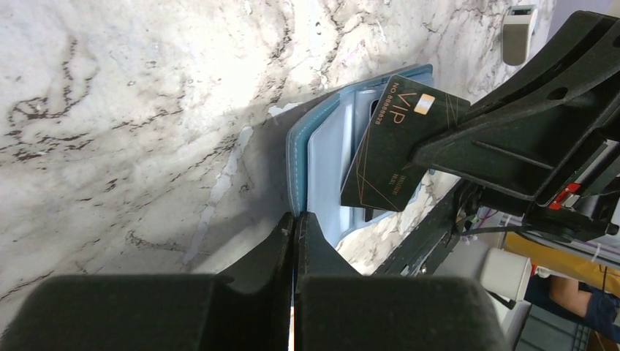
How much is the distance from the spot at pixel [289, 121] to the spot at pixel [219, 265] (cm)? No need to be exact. Around 7 cm
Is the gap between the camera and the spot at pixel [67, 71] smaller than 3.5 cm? No
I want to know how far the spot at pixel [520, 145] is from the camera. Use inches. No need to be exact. Around 7 in
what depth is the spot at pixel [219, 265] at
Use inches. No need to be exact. Around 6 in
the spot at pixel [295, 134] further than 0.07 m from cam Yes
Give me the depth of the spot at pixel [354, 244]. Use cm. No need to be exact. Around 24 cm
